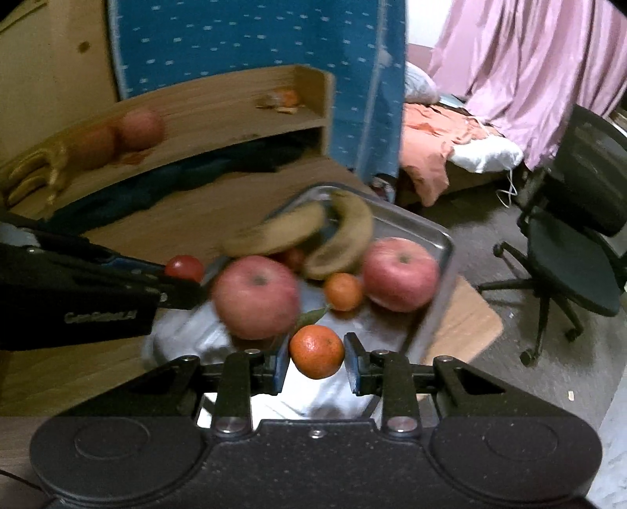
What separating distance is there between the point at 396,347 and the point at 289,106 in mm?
393

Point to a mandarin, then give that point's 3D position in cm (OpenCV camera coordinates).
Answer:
(316,351), at (0.0, 3.8, 13.2)

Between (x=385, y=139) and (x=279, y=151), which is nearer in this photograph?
(x=279, y=151)

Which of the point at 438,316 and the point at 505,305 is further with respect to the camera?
the point at 505,305

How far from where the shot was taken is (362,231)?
286mm

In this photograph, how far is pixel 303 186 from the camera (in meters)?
0.39

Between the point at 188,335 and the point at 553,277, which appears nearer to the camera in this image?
the point at 188,335

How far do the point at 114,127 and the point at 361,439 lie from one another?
1.449ft

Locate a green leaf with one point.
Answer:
[312,316]

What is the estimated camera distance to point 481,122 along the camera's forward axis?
5.144 ft

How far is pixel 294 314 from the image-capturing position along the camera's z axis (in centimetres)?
22.6

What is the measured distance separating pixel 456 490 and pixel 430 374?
5.7 centimetres

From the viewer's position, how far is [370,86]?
17.44 inches

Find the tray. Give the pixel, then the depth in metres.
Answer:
(439,239), 0.315 metres

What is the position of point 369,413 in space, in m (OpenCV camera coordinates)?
(0.039, 0.105, 0.195)

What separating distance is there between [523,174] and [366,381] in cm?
206.9

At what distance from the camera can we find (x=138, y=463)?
0.124 feet

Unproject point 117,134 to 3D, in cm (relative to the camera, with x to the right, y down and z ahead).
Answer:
(-27.2, -18.5, 30.2)

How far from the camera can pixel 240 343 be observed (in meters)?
0.24

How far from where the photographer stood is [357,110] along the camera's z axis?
48.3 centimetres
